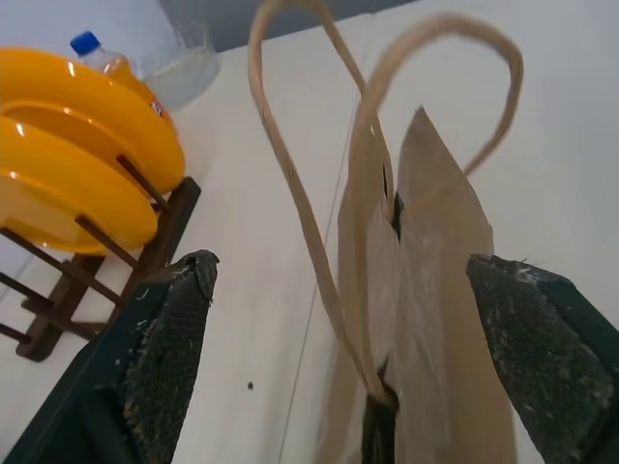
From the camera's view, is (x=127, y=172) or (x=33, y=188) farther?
(x=127, y=172)

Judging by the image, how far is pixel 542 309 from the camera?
7.2 cm

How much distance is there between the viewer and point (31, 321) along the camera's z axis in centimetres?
39.8

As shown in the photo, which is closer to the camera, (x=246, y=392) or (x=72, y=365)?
(x=72, y=365)

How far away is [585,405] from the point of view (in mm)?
61

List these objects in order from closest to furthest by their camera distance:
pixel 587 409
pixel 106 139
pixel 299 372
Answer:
pixel 587 409, pixel 299 372, pixel 106 139

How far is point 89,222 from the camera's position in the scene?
313mm

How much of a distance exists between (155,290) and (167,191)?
36.6cm

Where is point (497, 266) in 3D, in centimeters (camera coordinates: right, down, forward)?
(4.4, 0.8, 9.0)

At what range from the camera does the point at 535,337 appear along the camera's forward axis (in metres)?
0.074

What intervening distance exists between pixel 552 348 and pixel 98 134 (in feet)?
1.197

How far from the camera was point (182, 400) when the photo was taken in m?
0.078

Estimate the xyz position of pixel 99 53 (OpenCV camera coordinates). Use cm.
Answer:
(-25.5, -21.9, 45.8)

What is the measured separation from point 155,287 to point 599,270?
26.1 centimetres

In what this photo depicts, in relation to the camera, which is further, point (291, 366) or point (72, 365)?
point (291, 366)

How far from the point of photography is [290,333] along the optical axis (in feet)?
0.929

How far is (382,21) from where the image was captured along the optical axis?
0.549m

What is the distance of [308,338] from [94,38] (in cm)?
43.2

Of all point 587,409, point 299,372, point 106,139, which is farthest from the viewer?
point 106,139

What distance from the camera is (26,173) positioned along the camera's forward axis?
0.262 m

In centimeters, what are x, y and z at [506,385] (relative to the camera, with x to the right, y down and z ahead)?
(4.4, 3.4, 8.4)

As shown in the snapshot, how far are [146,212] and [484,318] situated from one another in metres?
0.298

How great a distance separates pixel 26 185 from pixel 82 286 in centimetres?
14.9
